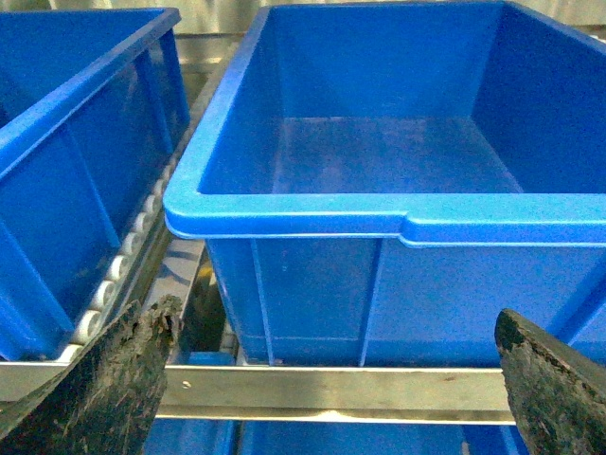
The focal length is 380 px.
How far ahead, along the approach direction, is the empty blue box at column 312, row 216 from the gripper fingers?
That'd be 7.6 cm.
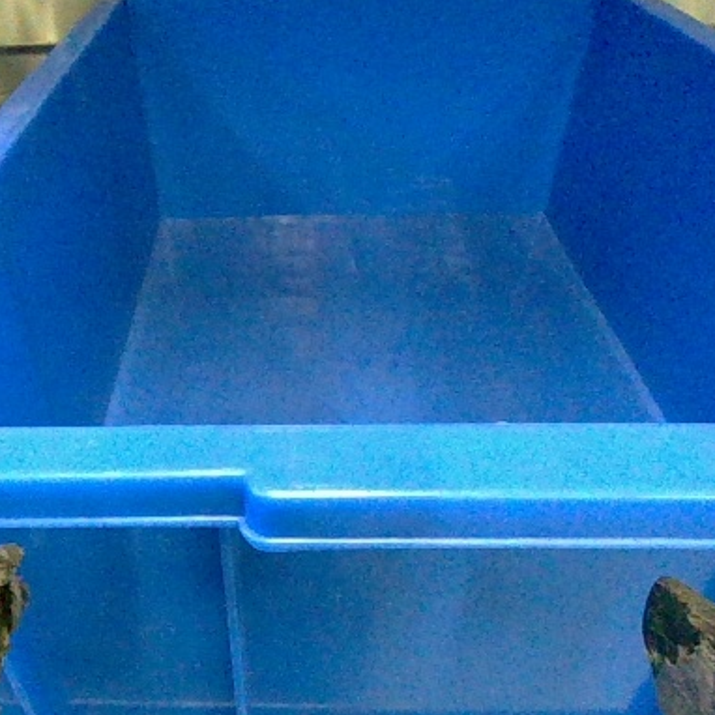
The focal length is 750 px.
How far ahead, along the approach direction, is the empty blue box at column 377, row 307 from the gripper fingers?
That'd be 40.9 cm.
